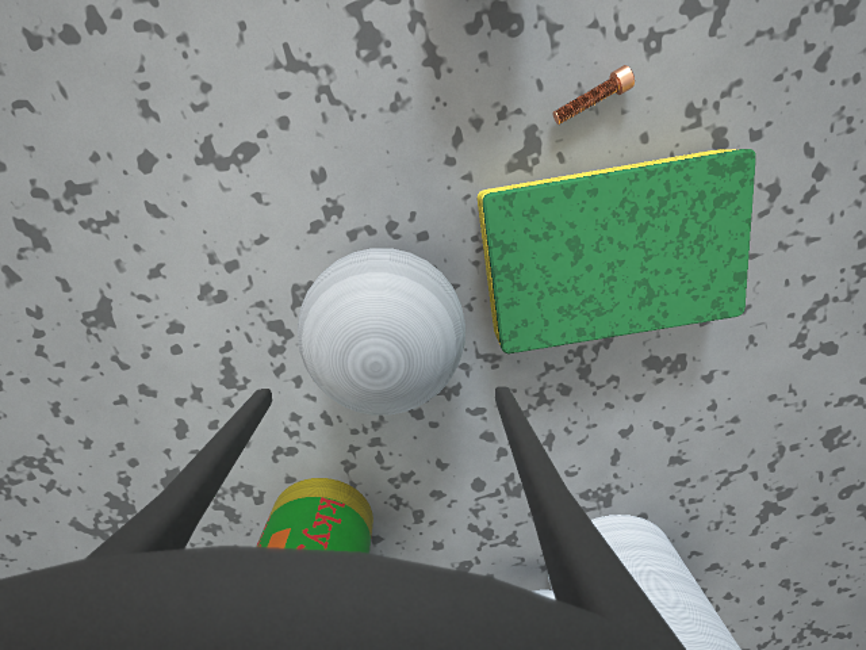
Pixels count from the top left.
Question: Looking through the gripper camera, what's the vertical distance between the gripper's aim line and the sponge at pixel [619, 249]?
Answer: 2.8 centimeters up

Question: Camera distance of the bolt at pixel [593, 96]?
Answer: 18.2 centimeters

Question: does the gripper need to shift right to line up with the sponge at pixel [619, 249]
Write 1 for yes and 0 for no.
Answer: 1

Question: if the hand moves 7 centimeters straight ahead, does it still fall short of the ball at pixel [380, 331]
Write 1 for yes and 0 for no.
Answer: 0

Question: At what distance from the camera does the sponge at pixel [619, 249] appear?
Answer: 18.6 centimeters

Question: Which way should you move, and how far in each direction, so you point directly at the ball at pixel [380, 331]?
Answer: 0.3 centimeters to the left, then 0.8 centimeters up

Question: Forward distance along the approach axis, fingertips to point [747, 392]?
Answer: 9.7 centimeters

